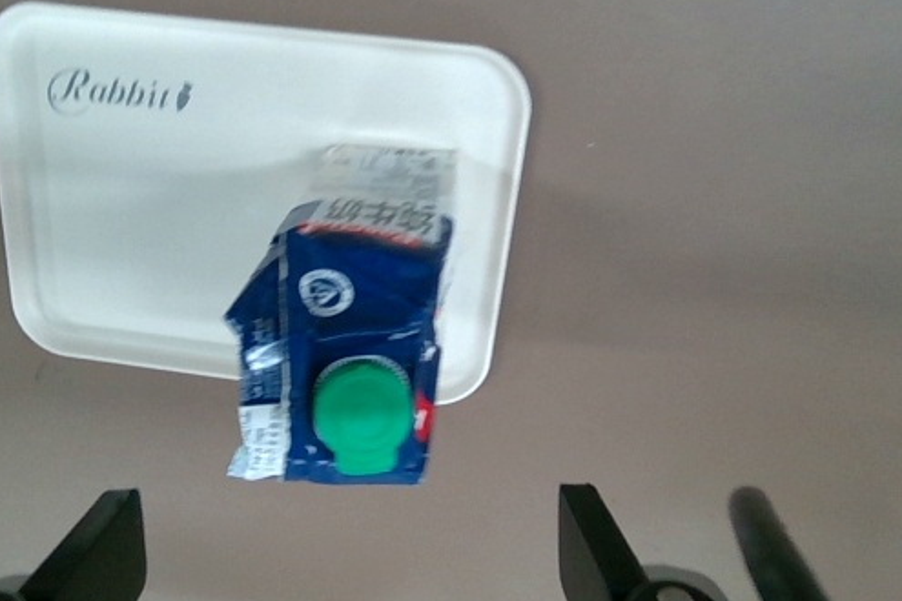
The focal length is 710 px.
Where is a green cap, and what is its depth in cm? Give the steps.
Pixel: (363, 401)
Opposite edges: (363, 357), (363, 474)
Apparent span = 474 - 357 = 117 px
Physical span: about 3.8 cm
Depth = focal length * physical span / apparent span = 710 * 3.8 / 117 = 23.1 cm
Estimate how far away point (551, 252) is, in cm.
41.6
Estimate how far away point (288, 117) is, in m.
0.40
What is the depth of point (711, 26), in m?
0.36
